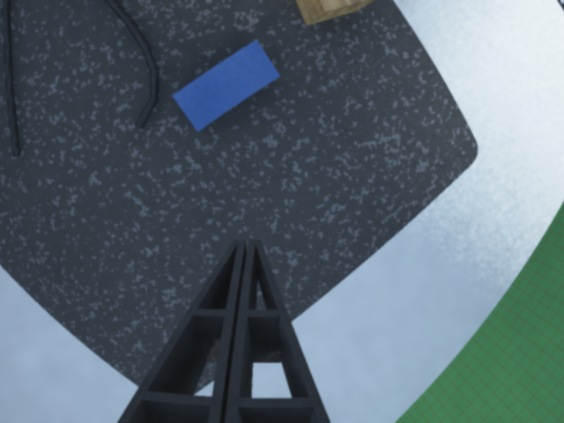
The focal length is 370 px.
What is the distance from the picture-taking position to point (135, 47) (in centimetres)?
17.3

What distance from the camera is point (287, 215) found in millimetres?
216

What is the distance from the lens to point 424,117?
0.216 meters

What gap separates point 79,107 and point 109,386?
18.9 centimetres

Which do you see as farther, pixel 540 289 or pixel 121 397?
pixel 540 289

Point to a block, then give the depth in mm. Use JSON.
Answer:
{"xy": [226, 85], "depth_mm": 172}

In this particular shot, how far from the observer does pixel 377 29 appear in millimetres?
195

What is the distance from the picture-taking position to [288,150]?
0.673 feet

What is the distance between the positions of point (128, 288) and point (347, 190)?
14.6 cm

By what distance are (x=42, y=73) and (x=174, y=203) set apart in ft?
0.354

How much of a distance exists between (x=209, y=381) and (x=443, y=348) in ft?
0.631

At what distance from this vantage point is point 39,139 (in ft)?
0.572

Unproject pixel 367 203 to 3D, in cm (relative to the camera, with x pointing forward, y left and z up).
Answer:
(22.4, -5.3, 0.5)

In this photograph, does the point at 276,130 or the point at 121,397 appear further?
the point at 121,397

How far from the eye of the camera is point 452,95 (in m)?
0.215

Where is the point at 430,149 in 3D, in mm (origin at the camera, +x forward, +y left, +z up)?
(223, -96, 40)

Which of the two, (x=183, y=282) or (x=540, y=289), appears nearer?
(x=183, y=282)

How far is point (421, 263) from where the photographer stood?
246 millimetres
